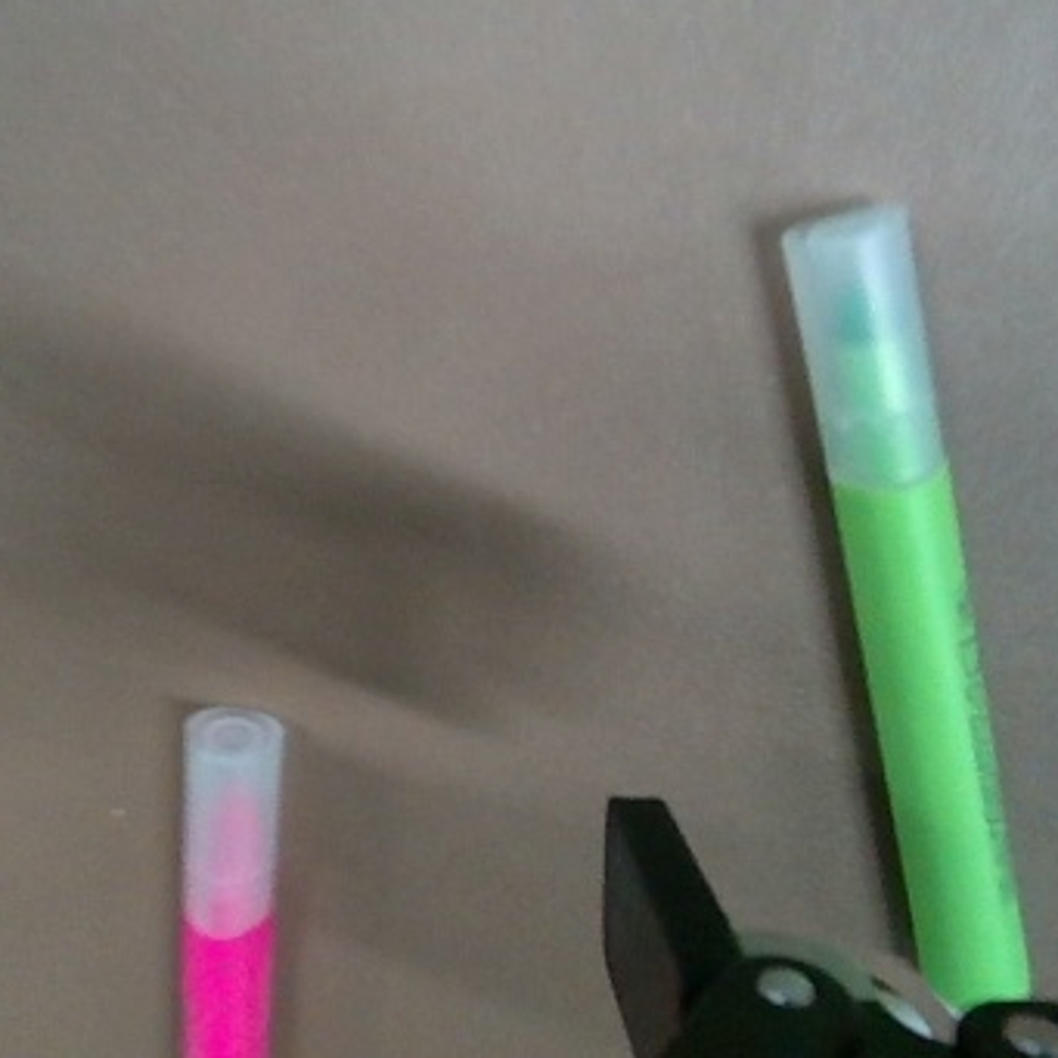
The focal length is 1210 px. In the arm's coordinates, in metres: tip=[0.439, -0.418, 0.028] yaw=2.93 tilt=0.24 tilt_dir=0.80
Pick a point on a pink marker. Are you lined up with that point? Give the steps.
Pink marker: pixel (228, 743)
Going straight down, the gripper lands at: (330, 747)
Gap right in the picture: about -0.017 m
Gap up in the picture: about 0.003 m
Picture right, in the arm's axes = (cos(yaw), sin(yaw)) = (cos(2.93), sin(2.93)) = (-0.978, 0.210)
Picture up, in the arm's axes = (-sin(yaw), cos(yaw)) = (-0.210, -0.978)
Move = gap right * picture right + gap up * picture up = -0.017 * (-0.978, 0.210) + 0.003 * (-0.210, -0.978) = (0.016, -0.007) m
New position = tip + move = (0.439, -0.418) + (0.016, -0.007) = (0.455, -0.425) m
Distance to move = sqrt(0.016^2 + (-0.007)^2) = 0.017 m
Lined up (within 0.02 m)? 0.017 < 0.02, so yes
